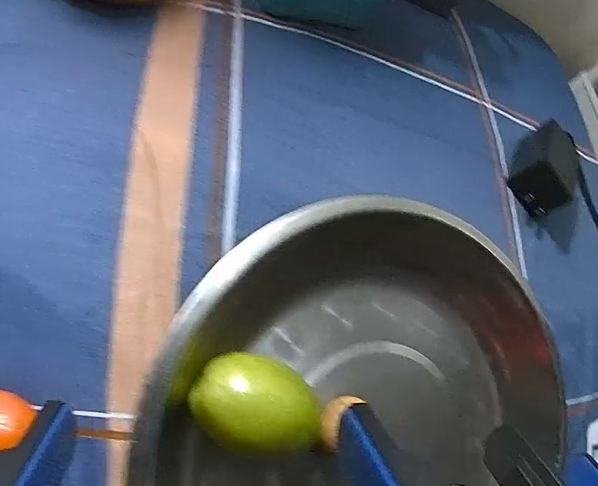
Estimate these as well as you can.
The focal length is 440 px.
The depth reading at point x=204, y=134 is 20.1 cm.
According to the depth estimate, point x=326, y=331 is 20.1 cm from the camera.
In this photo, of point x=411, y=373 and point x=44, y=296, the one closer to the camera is point x=44, y=296.
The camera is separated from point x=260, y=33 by 24.1 cm.
